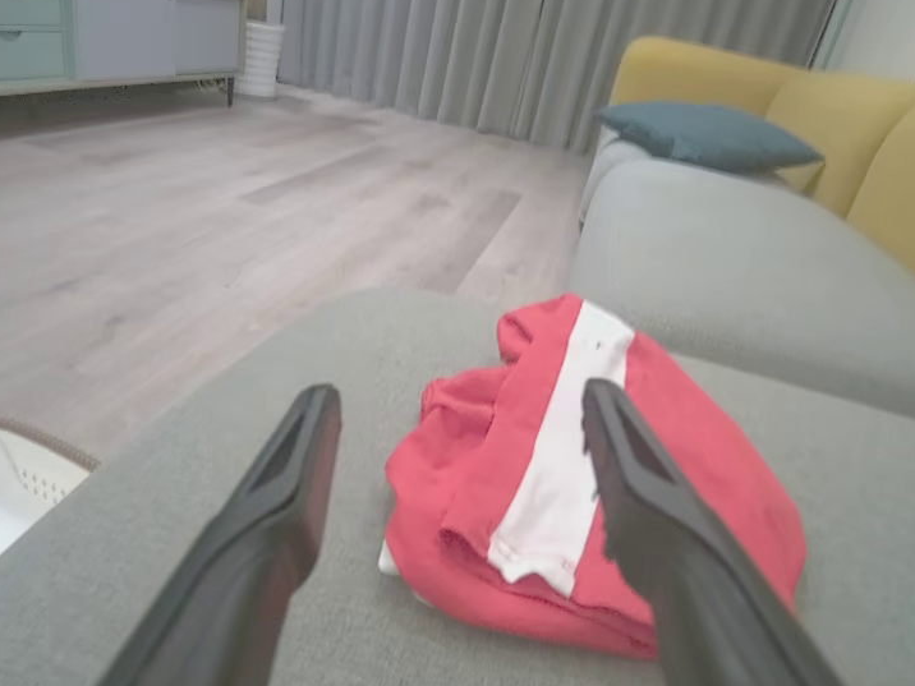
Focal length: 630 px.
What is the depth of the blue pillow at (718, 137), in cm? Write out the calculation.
Actual size ≈ 63.1 cm
Edge pixels: (598, 114), (820, 158)
Apparent size = √((820 − 598)² + (158 − 114)²) = 226 px
Distance = focal length × actual size / apparent size = 630 × 63.1 / 226 = 175.9 cm
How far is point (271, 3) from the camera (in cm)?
355.5
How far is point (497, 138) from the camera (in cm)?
357.7
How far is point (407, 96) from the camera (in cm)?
380.5
